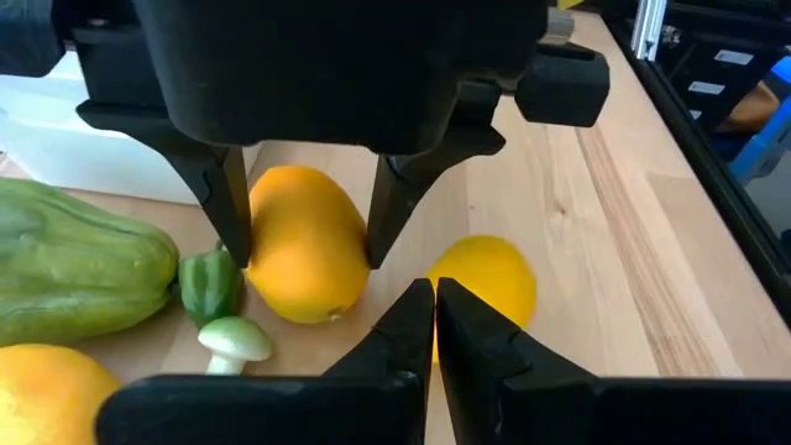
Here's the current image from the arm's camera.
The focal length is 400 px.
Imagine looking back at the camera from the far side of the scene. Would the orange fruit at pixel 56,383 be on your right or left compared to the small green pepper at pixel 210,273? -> right
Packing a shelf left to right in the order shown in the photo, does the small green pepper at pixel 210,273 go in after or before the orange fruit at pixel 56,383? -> after
